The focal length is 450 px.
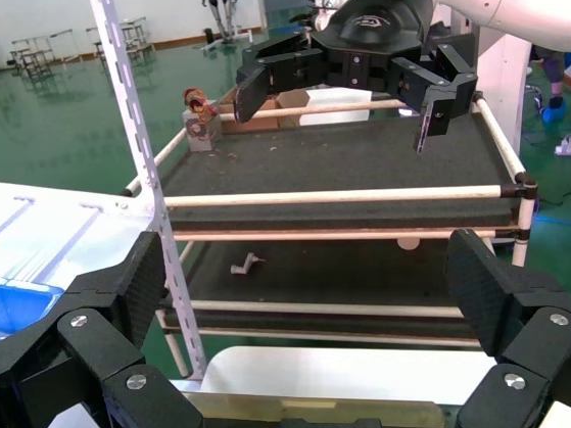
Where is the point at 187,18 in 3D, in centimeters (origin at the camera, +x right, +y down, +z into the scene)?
(-133.0, -263.9, 601.3)

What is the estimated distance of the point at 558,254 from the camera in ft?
7.092

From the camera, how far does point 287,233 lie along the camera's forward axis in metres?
1.185

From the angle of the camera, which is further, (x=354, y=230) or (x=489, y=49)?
(x=489, y=49)

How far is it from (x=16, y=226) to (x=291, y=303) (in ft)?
2.898

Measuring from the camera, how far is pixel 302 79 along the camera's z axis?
31.5cm

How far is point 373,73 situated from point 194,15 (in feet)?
20.857

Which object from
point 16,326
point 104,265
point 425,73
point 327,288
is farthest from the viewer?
point 327,288

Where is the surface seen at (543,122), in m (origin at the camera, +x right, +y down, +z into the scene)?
(2.010, -0.716, 3.487)

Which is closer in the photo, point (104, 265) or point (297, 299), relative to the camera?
point (104, 265)

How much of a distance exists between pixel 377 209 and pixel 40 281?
0.804 metres

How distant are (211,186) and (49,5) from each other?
5960 mm

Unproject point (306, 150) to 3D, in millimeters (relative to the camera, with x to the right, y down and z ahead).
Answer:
(73, -217, 1537)

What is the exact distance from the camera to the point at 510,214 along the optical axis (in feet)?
3.435

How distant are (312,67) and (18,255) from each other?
1.605ft

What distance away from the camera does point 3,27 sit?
5.984 m

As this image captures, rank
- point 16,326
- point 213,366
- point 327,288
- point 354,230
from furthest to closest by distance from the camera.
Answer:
point 327,288 > point 354,230 > point 213,366 > point 16,326

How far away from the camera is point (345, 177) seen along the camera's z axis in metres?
1.335

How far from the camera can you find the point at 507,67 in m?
1.857

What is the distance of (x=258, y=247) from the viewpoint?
1.712 m

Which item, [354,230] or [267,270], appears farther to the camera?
[267,270]

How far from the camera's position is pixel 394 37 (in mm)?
307

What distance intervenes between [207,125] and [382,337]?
3.130ft
